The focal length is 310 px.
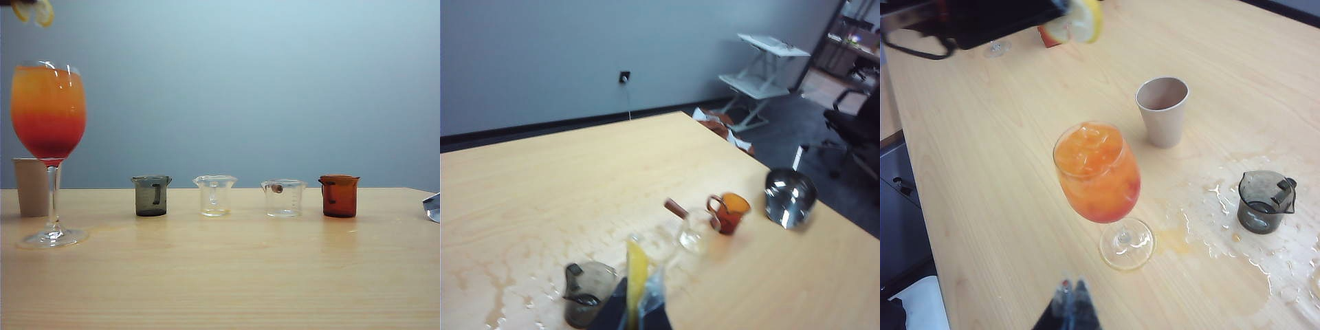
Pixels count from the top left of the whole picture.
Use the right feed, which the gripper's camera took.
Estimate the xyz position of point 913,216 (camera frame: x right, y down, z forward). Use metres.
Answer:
(-0.694, 0.190, 1.143)

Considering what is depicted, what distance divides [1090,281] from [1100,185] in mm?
197

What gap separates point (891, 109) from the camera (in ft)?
3.250

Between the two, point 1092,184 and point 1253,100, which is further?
point 1253,100

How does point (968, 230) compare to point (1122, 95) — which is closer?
point (968, 230)

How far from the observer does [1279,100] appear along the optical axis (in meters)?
0.521

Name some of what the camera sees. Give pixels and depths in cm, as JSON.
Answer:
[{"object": "paper cup", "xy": [1162, 111], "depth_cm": 43.2}, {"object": "goblet", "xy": [1098, 173], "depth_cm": 25.4}, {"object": "lemon slice", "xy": [1080, 20], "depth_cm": 22.9}]

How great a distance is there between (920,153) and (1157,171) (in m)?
0.484

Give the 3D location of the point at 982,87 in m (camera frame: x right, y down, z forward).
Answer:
(-0.290, -0.182, 0.746)

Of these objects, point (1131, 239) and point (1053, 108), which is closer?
point (1131, 239)

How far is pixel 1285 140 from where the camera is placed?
0.470m

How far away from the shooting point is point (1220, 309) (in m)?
0.352

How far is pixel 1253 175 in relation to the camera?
14.93 inches

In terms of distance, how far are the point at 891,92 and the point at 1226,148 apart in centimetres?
105.5

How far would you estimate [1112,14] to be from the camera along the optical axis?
2.707 feet

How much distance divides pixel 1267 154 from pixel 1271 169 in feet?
0.091

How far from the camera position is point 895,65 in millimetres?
926

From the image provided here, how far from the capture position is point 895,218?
1.110 metres
